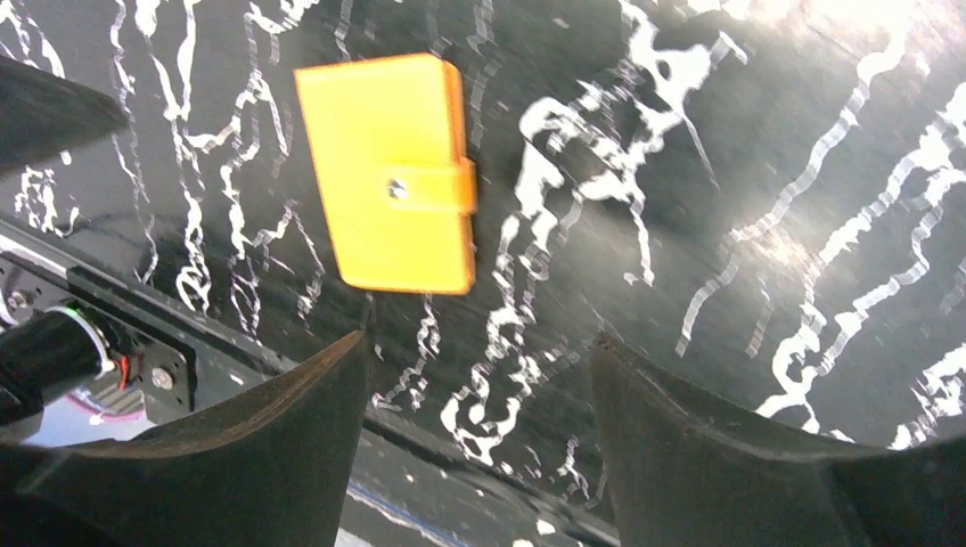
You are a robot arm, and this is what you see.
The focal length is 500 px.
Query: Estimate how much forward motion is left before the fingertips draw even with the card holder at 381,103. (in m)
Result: 0.109 m
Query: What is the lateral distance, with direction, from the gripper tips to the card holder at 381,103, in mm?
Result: left: 40 mm
